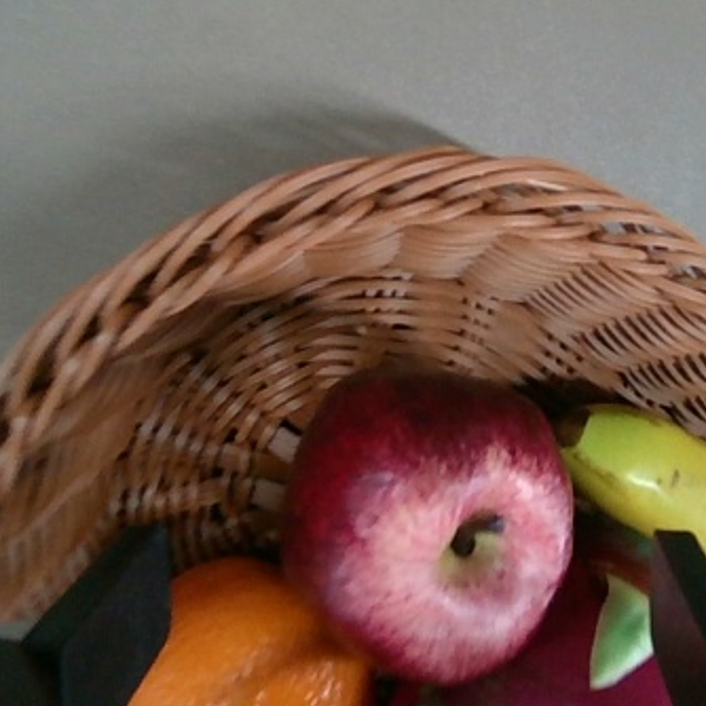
How wide should I open the fingers to get around the apple at pixel [428, 491]? Report lengths in mm. -> 67
If I'm looking through this camera, how far away is the banana at pixel [639, 468]? Report lengths in mm. -> 248
Please tell me the depth of the apple at pixel [428, 491] as seen from the camera. Report lengths in mm. -> 174
